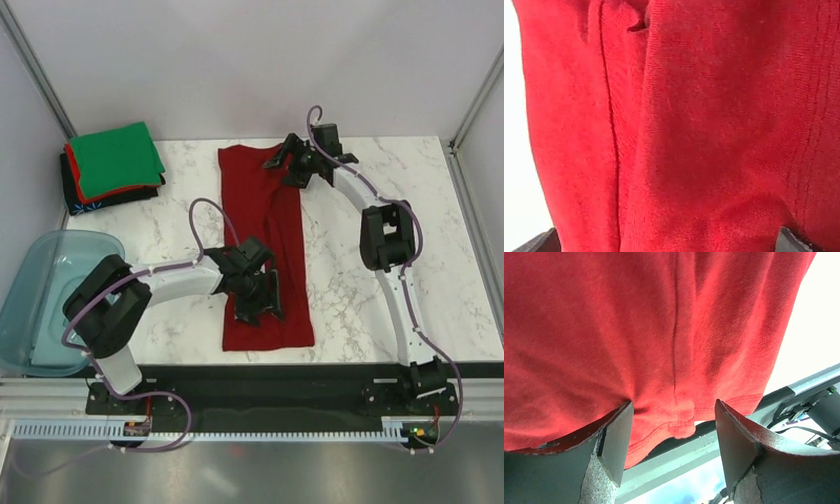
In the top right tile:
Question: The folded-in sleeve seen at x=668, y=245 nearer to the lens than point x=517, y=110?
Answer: Yes

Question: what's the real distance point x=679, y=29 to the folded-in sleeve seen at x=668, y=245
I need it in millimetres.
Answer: 73 mm

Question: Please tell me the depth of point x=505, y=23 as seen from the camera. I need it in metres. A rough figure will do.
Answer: 0.34 m

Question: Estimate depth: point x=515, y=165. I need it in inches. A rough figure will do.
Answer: 15 in

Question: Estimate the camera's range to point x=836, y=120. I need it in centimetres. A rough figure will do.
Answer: 12 cm

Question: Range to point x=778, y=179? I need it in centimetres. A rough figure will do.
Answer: 13 cm

